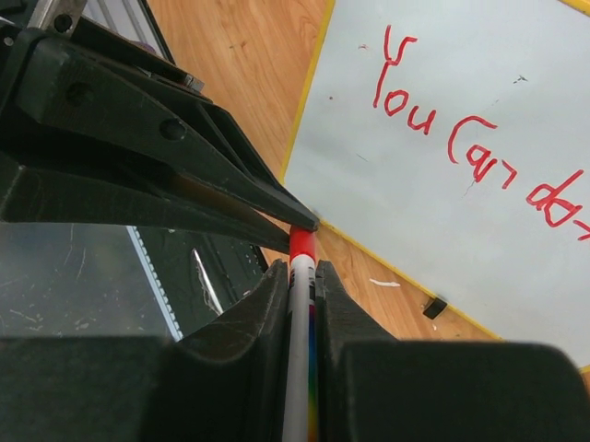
Please identify which of the spot at pixel (162,285) and the spot at pixel (537,177) is nearest the camera. The spot at pixel (537,177)
The spot at pixel (543,113) is how far from the camera? I need it in centimeters. 23.6 cm
When you look at this picture and think about how far things are from the camera, which would you say is nearer, the spot at pixel (421,131) or the spot at pixel (103,303)? The spot at pixel (421,131)
Measure how far the spot at pixel (537,177) and the spot at pixel (222,351) are from each other. I need it in centimeters. 26.9 cm
Is the spot at pixel (187,108) or the spot at pixel (222,351) the nearer one? The spot at pixel (222,351)
how far is the spot at pixel (421,131) from the spot at pixel (187,108) in real life
I need it in centimeters. 18.4 cm
